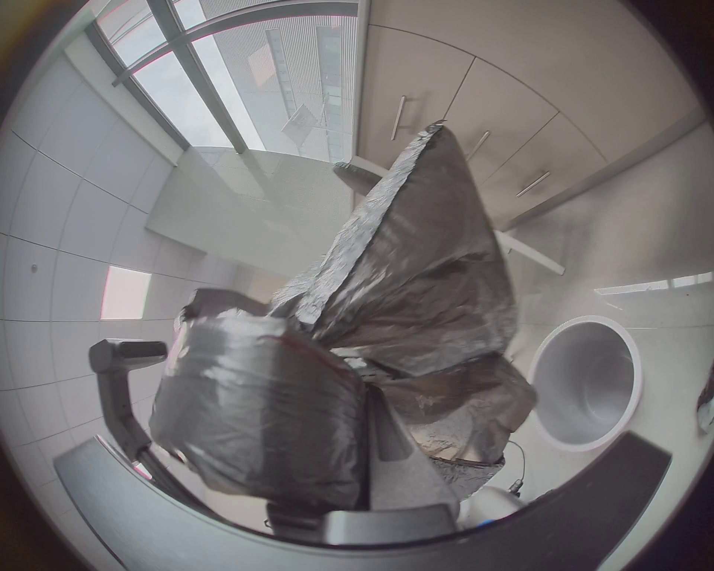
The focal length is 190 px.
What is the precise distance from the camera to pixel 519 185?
18.05 inches

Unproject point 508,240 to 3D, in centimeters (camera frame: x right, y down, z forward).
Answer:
(42.6, -12.4, 44.3)

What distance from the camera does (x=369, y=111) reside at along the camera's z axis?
418mm

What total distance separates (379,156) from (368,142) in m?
0.069

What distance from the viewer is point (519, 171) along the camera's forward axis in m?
0.413

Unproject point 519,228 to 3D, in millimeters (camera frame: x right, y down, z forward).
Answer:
(743, -258, 691)

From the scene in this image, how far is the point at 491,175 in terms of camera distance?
0.486 m

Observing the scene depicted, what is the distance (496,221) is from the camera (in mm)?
688

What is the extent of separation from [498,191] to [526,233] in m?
0.284

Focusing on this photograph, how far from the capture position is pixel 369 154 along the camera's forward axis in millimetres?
591

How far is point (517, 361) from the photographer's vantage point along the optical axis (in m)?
0.538

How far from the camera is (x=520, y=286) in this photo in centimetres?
63.0

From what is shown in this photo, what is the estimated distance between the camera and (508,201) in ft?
1.801

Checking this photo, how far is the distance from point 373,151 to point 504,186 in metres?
0.460

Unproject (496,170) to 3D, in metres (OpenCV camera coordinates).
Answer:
(0.433, -0.354, 0.456)

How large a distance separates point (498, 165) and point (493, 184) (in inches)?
3.66
